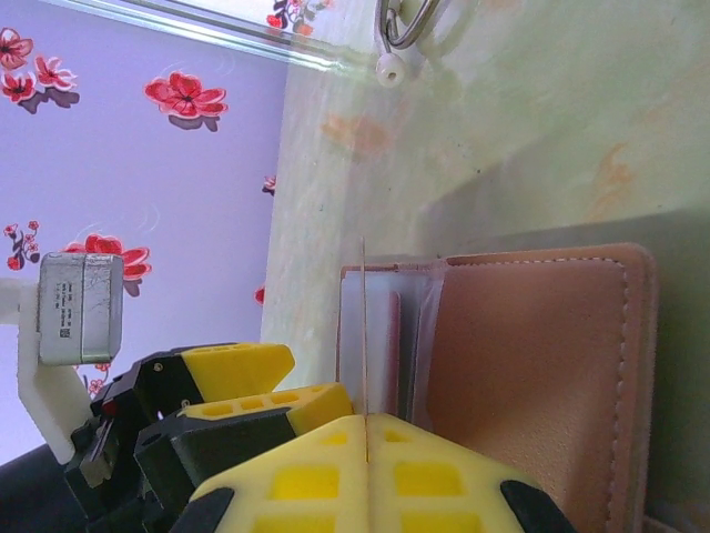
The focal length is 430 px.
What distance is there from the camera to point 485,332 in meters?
0.102

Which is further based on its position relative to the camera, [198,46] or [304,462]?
[198,46]

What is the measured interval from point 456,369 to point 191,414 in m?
0.091

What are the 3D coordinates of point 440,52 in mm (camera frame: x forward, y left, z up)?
(156, -30, 78)

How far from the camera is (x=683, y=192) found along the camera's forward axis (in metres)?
0.068

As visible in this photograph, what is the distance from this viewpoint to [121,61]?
0.638m

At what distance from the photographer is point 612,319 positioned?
0.233 feet

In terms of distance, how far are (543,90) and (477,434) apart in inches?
3.26

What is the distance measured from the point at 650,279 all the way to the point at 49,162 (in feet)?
2.387

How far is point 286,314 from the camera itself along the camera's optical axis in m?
0.407

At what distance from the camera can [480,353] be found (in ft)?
0.338

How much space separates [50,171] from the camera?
596 millimetres

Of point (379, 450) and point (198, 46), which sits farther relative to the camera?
point (198, 46)

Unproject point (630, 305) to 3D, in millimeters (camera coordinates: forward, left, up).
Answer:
(68, -44, -6)

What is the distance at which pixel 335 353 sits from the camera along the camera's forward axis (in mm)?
238

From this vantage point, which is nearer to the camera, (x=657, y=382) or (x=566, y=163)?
(x=657, y=382)

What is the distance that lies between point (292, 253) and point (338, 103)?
0.158m

